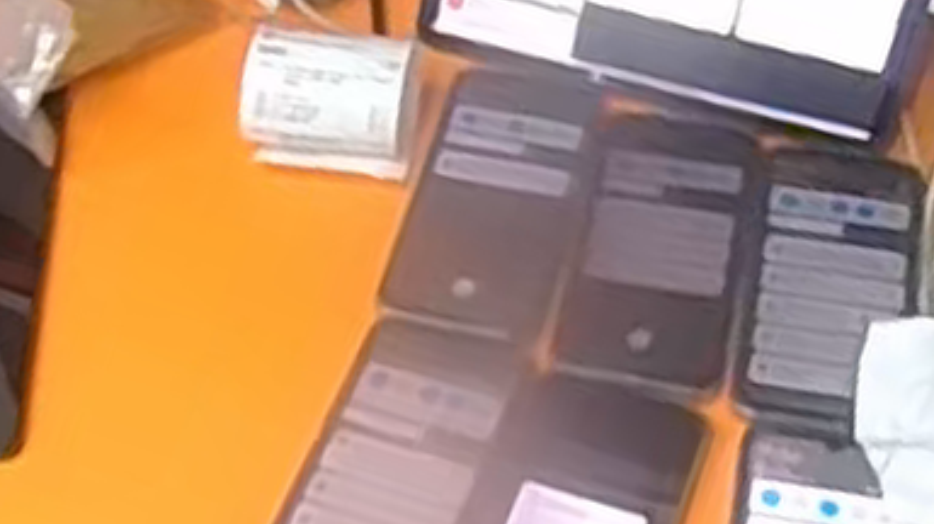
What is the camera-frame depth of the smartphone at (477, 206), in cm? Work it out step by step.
Opposite edges: (533, 72), (454, 325)
Real span across the line of sight ≈ 13.3 cm
Span in pixels = √((533 − 454)² + (325 − 72)²) = 265 px
Focal length ≈ 1730 px
Distance from the camera = focal length × real span / span in pixels = 1730 × 13.3 / 265 = 86.8 cm
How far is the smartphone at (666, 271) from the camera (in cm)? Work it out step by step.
Opposite edges: (684, 119), (632, 381)
Real span across the line of sight ≈ 13.0 cm
Span in pixels = √((684 − 632)² + (381 − 119)²) = 267 px
Distance from the camera = focal length × real span / span in pixels = 1730 × 13.0 / 267 = 84.2 cm
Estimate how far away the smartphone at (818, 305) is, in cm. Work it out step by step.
Opposite edges: (852, 150), (808, 421)
Real span across the line of sight ≈ 13.1 cm
Span in pixels = √((852 − 808)² + (421 − 150)²) = 275 px
Distance from the camera = focal length × real span / span in pixels = 1730 × 13.1 / 275 = 82.4 cm
